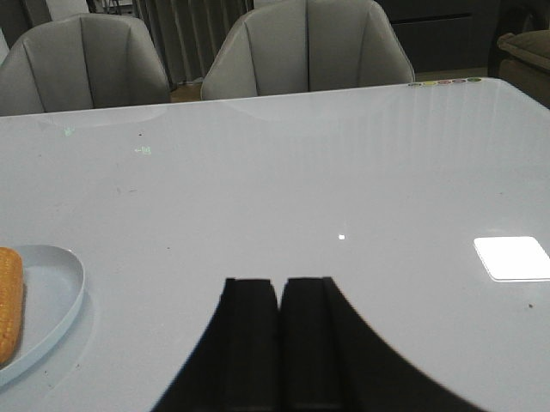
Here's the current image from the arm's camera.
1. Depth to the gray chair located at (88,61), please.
approximately 1.188 m
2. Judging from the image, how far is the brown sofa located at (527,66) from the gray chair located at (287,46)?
approximately 0.908 m
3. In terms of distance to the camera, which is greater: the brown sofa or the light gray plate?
the brown sofa
